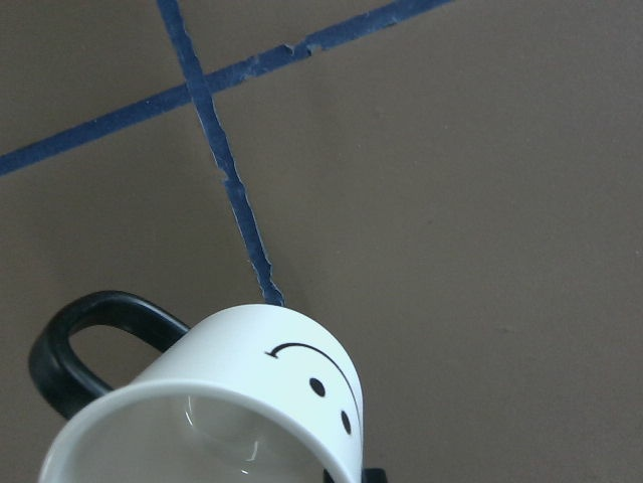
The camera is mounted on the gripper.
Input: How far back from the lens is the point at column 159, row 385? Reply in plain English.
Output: Somewhere near 108mm.
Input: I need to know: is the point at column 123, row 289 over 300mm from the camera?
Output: No.
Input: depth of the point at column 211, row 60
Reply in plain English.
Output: 232mm, roughly.
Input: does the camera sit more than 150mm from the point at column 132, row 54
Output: Yes.
